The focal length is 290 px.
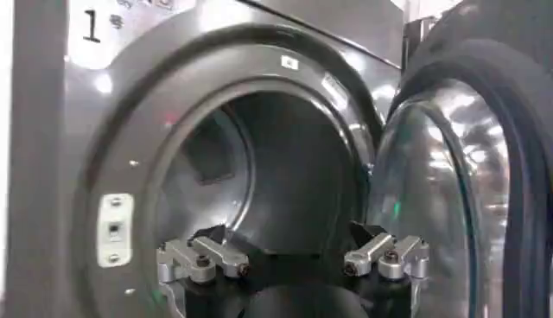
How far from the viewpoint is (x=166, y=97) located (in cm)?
37.5

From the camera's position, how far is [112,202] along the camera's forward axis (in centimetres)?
34.8

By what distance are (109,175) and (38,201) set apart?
71mm

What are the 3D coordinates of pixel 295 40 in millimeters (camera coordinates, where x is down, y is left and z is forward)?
(-200, -34, 478)

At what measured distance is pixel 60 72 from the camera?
0.303 meters

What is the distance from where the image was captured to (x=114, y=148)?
1.126ft

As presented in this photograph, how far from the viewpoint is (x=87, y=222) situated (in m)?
0.333

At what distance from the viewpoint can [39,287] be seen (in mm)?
312

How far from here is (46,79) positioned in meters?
0.298

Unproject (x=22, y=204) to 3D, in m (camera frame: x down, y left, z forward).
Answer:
(0.048, 0.266, 0.299)

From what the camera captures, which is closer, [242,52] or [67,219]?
[67,219]

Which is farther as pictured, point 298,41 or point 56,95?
point 298,41

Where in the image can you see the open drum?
(260, 173)

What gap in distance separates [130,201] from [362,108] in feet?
1.513

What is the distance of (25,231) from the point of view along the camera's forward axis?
0.303 meters

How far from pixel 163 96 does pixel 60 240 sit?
205 millimetres

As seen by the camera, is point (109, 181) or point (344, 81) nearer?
point (109, 181)

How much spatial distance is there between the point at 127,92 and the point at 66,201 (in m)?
0.141
